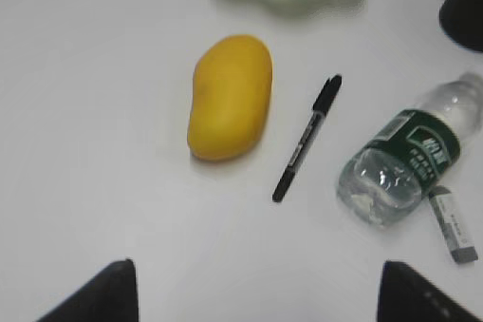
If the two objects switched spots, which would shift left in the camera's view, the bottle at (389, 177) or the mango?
The bottle
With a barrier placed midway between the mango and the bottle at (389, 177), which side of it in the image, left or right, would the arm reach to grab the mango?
Left
